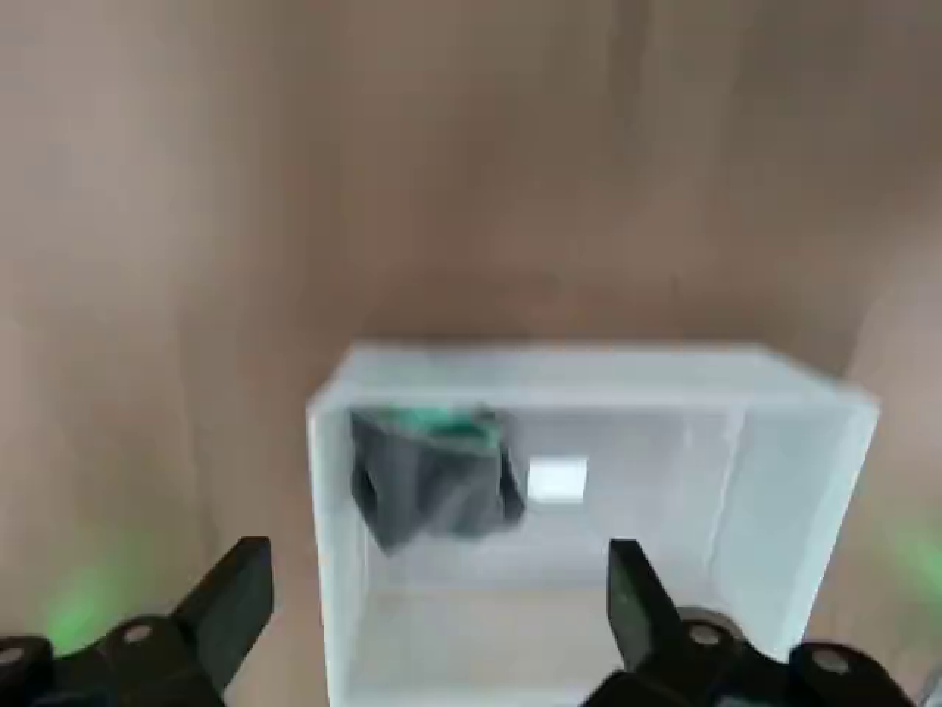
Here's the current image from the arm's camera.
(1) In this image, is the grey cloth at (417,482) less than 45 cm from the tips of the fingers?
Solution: yes
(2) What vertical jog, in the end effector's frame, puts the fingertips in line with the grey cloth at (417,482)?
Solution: down by 6.2 cm
